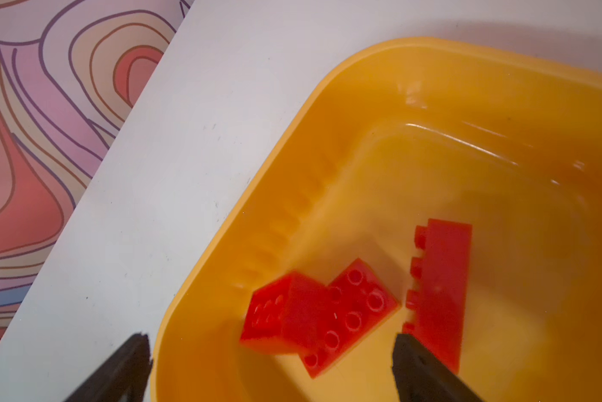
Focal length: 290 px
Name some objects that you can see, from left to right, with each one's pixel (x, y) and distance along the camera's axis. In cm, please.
1. red toy brick: [283, 315]; 16.4 cm
2. red toy brick: [360, 302]; 16.5 cm
3. red toy brick: [438, 304]; 13.4 cm

